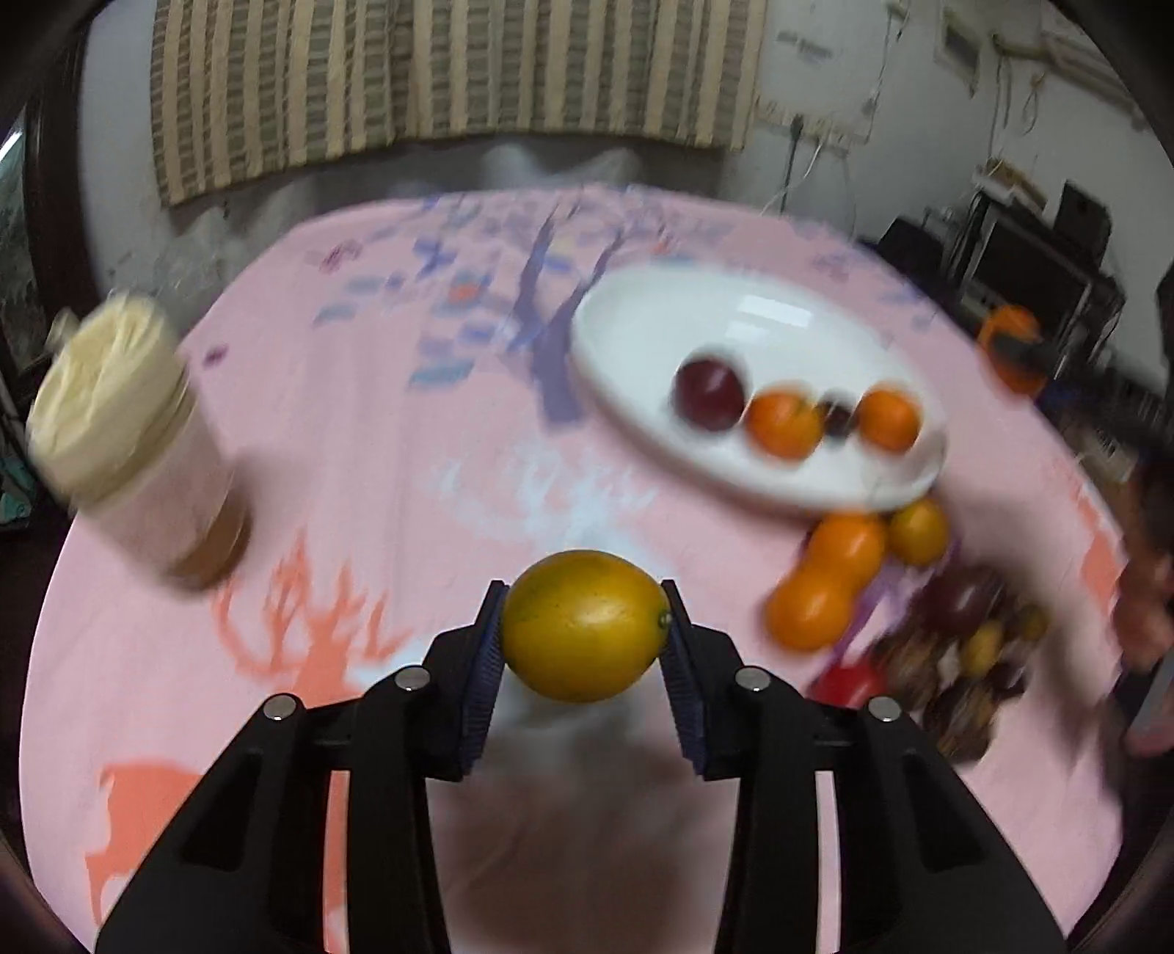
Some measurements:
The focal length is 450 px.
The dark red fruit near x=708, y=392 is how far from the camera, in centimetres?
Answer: It's about 21.6 cm away.
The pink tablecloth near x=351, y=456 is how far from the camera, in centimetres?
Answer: It's about 21.4 cm away.
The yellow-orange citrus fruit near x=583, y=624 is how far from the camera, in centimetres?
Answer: It's about 9.8 cm away.
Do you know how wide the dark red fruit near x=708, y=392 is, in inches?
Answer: 1.5 in or so.
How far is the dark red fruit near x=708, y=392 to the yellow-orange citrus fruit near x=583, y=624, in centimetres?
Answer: ~15.4 cm
